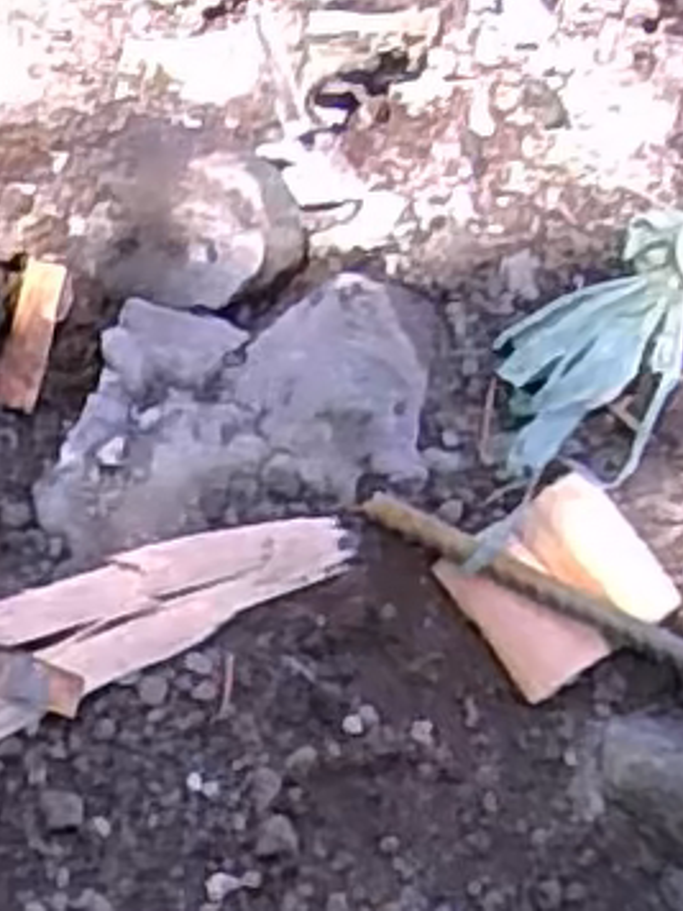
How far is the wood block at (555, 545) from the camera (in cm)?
51.8
